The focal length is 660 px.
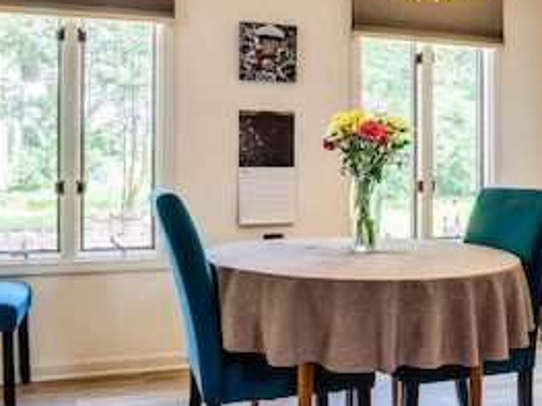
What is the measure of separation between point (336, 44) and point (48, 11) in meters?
1.62

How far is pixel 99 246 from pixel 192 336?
1641mm

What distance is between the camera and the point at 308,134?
391 centimetres

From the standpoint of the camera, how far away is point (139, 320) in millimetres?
3729

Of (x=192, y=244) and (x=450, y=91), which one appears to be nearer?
(x=192, y=244)

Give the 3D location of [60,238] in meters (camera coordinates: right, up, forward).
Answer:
(-1.12, -0.18, 3.65)

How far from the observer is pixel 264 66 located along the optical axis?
3.80 m

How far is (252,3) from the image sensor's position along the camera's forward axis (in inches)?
149

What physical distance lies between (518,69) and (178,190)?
2419 mm

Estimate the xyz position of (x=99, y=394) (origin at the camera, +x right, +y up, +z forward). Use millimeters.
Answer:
(-828, -931, 3374)

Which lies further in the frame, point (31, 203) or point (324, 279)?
point (31, 203)

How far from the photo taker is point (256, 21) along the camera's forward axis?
3780 millimetres

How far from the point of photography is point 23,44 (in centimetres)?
356

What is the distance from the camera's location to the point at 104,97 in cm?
366

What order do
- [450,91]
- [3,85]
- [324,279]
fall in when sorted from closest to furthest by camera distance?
[324,279] → [3,85] → [450,91]

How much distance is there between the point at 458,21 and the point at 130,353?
2.82m

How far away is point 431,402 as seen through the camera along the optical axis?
3.18 metres

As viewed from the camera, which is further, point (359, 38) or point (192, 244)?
point (359, 38)

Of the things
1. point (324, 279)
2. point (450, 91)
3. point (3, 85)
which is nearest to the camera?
point (324, 279)

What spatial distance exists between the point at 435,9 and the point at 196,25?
4.97 feet

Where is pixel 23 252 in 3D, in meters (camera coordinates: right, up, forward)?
(-1.30, -0.25, 3.63)

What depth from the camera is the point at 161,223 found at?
2161 millimetres

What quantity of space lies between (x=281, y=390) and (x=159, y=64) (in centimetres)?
214
